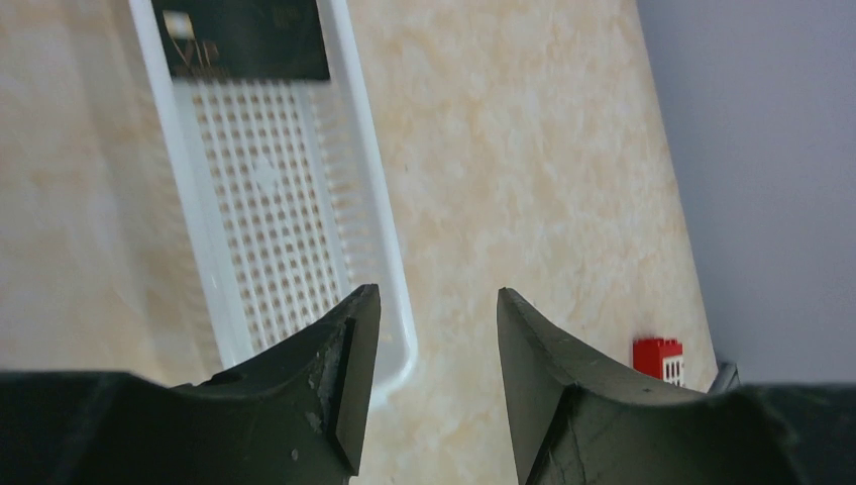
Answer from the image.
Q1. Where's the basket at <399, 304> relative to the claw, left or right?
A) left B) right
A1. A

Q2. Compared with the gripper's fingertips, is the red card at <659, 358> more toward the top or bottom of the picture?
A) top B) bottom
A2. B

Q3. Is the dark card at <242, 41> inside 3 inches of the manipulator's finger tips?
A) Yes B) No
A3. B

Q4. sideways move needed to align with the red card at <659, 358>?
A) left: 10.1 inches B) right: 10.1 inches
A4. B

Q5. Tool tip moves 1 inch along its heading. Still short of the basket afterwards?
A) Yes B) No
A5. A

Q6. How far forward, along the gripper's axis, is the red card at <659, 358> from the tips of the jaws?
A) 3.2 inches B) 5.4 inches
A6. B

